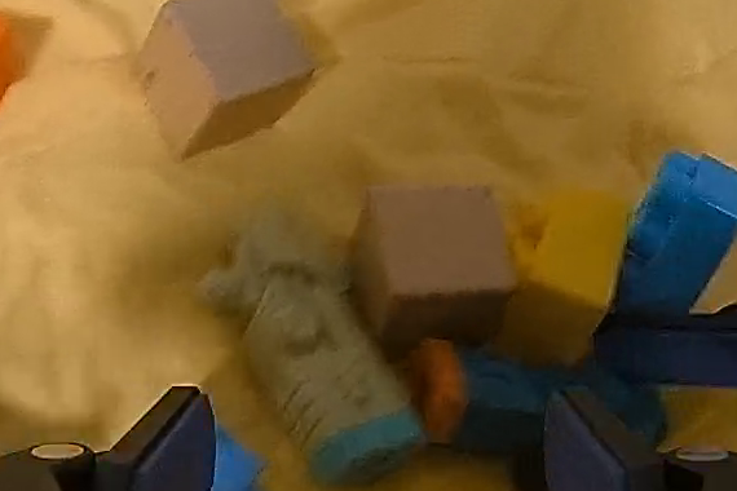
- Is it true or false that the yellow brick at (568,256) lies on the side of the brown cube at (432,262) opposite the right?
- false
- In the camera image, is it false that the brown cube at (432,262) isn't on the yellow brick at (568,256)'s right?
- no
